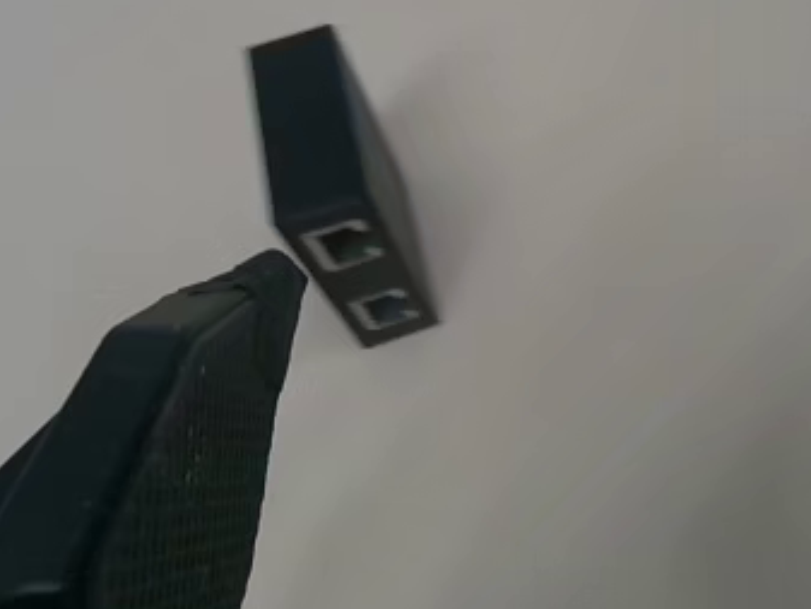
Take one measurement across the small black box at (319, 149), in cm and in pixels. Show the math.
Real size ≈ 6.4 cm
Edges: (283, 39), (384, 340)
Size in the image = sqrt((384 - 283)^2 + (340 - 39)^2) = 317 px
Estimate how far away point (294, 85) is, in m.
0.18
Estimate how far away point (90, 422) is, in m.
0.07
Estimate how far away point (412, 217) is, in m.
0.21
